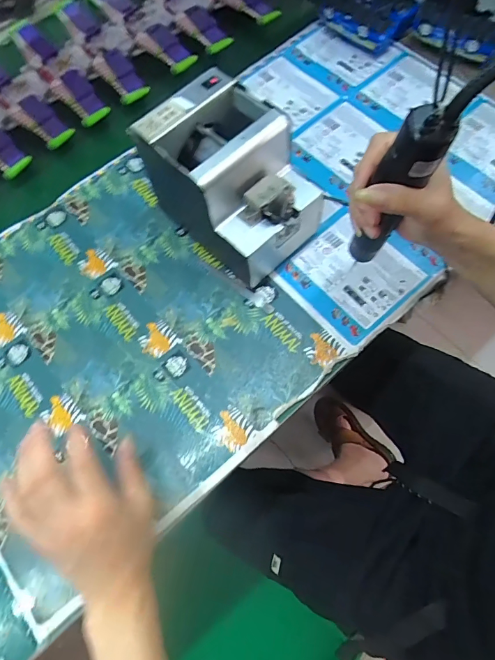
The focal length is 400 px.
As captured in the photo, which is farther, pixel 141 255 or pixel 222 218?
pixel 141 255

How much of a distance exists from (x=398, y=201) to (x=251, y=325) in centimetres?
23.1

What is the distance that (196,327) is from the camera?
0.495 metres

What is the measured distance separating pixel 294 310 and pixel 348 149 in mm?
263

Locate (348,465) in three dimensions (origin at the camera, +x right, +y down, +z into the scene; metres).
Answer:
(0.245, 0.327, 0.961)

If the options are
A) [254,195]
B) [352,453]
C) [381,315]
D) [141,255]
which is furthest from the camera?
[352,453]

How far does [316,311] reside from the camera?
1.598ft

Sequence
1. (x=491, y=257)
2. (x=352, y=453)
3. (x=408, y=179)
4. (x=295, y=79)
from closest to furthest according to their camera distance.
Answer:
(x=408, y=179), (x=491, y=257), (x=295, y=79), (x=352, y=453)

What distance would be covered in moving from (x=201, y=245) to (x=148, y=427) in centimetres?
24.1

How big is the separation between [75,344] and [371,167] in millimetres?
390

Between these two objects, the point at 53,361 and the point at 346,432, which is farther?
the point at 346,432

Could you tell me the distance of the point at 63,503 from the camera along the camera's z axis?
1.053 feet

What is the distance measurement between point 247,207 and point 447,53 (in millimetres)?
483

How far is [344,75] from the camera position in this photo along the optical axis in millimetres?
627

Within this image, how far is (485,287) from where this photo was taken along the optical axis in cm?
41.3

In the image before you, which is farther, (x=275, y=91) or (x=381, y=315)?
(x=275, y=91)

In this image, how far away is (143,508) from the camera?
0.375 m

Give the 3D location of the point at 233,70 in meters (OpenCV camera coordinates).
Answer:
(-0.028, -0.504, 0.773)

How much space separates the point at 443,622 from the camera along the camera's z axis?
0.434 meters

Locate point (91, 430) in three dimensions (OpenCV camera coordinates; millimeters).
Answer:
(-177, 114, 453)

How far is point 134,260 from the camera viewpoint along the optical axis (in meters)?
0.536

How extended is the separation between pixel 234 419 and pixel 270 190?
256 millimetres

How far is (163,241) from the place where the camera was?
54.5 cm
